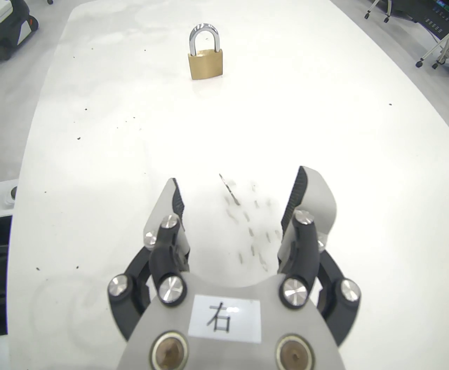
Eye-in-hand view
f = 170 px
<question>how far is it the brass padlock at 206,63 to the silver shackle at 201,27</question>
<answer>Around 38 millimetres, point to point.</answer>
<question>Looking at this photo, what's the depth of the brass padlock at 206,63?</question>
<answer>216 millimetres or so.</answer>
<question>In the real world, how wide is the brass padlock at 206,63?</question>
<answer>The brass padlock at 206,63: about 39 millimetres.</answer>
<question>So how far away from us is the silver shackle at 201,27 in this picture?</question>
<answer>Looks like 190 millimetres.</answer>
